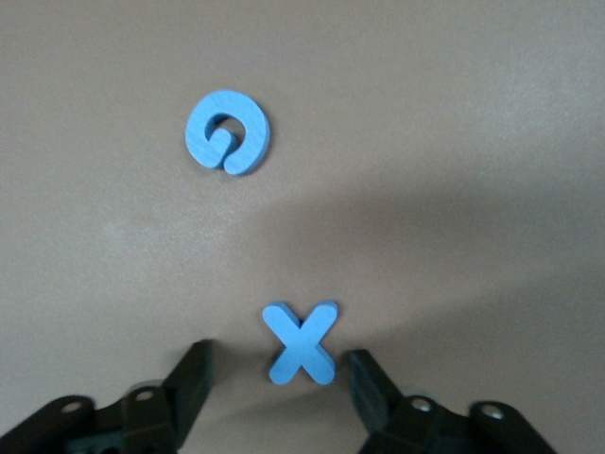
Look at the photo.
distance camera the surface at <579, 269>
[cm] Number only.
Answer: 14.0
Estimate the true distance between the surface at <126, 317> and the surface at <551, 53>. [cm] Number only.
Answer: 20.0
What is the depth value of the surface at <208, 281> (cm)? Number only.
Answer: 15.0
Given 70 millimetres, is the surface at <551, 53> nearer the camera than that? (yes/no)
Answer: no
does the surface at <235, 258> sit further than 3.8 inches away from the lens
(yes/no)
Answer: yes
